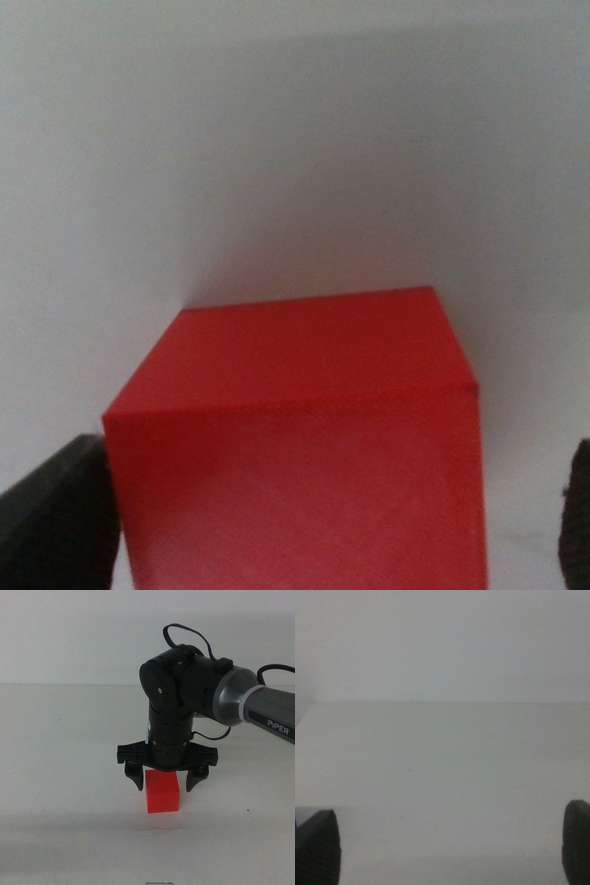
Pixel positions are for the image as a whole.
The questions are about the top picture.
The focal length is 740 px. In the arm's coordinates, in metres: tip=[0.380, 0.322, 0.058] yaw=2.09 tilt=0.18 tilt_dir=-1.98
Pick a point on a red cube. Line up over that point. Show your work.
Red cube: pixel (299, 443)
Where the gripper would land: (339, 490)
Offset right in the image ≈ -0.005 m
Offset up in the image ≈ 0.014 m
Image right, in the arm's axes = (cos(yaw), sin(yaw)) = (cos(2.09), sin(2.09)) = (-0.496, 0.868)
Image up, in the arm's axes = (-sin(yaw), cos(yaw)) = (-0.868, -0.496)
Move = offset right × image right + offset up × image up = -0.005 × (-0.496, 0.868) + 0.014 × (-0.868, -0.496) = (-0.010, -0.011) m
Goal = tip + move = (0.380, 0.322) + (-0.010, -0.011) = (0.370, 0.311) m
Length of the move = √((-0.010)² + (-0.011)²) = 0.015 m
Lined up before moving (within 0.02 m)? 0.015 < 0.02, so yes
